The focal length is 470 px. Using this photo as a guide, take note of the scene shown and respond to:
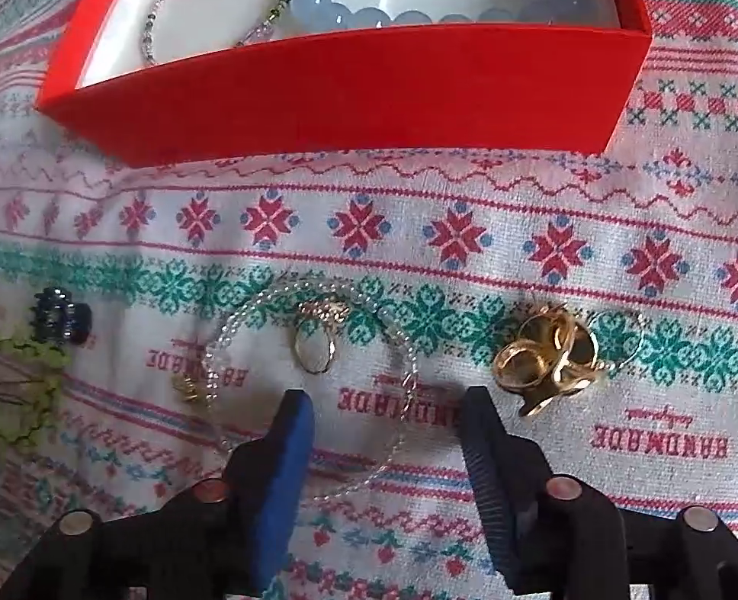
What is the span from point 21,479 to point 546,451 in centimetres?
19.3

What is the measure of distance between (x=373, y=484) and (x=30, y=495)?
143 millimetres

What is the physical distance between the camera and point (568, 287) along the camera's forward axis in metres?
0.12

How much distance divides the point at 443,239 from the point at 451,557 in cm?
8.5

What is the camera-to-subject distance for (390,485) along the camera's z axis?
0.12 m

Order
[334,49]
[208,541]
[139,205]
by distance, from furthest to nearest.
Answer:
[139,205] → [334,49] → [208,541]

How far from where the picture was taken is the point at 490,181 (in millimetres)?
126

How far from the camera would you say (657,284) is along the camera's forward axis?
0.11m

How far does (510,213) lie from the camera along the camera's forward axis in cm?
12.3

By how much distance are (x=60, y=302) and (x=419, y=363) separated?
0.14m

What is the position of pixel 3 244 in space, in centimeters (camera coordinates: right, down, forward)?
(-17.4, -2.4, 17.2)

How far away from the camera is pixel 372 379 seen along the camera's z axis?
0.407ft

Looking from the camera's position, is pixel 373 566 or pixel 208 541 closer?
pixel 208 541

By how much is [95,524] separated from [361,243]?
99 millimetres

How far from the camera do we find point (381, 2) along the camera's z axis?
4.40 inches

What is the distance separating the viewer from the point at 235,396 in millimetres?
135

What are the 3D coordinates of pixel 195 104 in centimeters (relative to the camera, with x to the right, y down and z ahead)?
(-5.0, -5.5, 12.0)

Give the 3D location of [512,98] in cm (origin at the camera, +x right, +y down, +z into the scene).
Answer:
(3.5, -4.9, 10.4)

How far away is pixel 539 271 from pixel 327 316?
2.34 inches

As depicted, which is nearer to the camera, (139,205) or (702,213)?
(702,213)

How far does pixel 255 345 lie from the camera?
13.6cm

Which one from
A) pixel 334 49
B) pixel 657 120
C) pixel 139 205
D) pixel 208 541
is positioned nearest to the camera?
pixel 208 541

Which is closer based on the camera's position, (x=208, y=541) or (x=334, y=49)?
(x=208, y=541)
